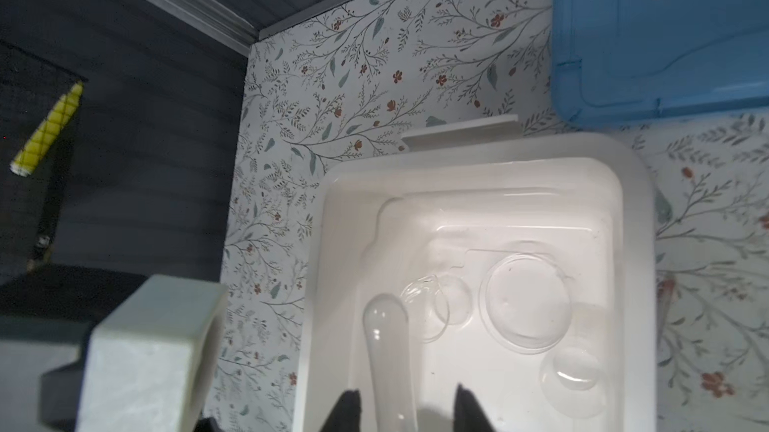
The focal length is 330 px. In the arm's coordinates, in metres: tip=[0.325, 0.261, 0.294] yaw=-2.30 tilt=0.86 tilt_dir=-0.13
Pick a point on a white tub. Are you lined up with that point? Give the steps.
White tub: at (633, 236)
Spot straight below the gripper: (561, 325)
Offset right in the picture ≈ 0.063 m
Offset up in the picture ≈ 0.055 m
Picture right, in the arm's axes = (cos(yaw), sin(yaw)) = (cos(-2.30), sin(-2.30)) = (-0.666, -0.746)
Picture up, in the arm's axes = (-sin(yaw), cos(yaw)) = (0.746, -0.666)
Move = offset right · picture right + offset up · picture up = 0.063 · (-0.666, -0.746) + 0.055 · (0.746, -0.666) = (-0.001, -0.084) m
New position = tip + move = (0.325, 0.261) + (-0.001, -0.084) = (0.324, 0.177) m
Length of the move = √((-0.001)² + (-0.084)²) = 0.084 m
Lined up (within 0.02 m)? 0.084 ≥ 0.02, so no
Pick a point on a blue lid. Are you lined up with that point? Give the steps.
Blue lid: at (721, 30)
Spot straight below the gripper: (561, 325)
Offset right in the picture ≈ 0.148 m
Offset up in the picture ≈ 0.232 m
Picture right, in the arm's axes = (cos(yaw), sin(yaw)) = (cos(-2.30), sin(-2.30)) = (-0.666, -0.746)
Picture up, in the arm's axes = (-sin(yaw), cos(yaw)) = (0.746, -0.666)
Move = offset right · picture right + offset up · picture up = 0.148 · (-0.666, -0.746) + 0.232 · (0.746, -0.666) = (0.075, -0.265) m
New position = tip + move = (0.325, 0.261) + (0.075, -0.265) = (0.400, -0.004) m
Length of the move = √(0.075² + (-0.265)²) = 0.275 m
Lined up (within 0.02 m)? 0.275 ≥ 0.02, so no
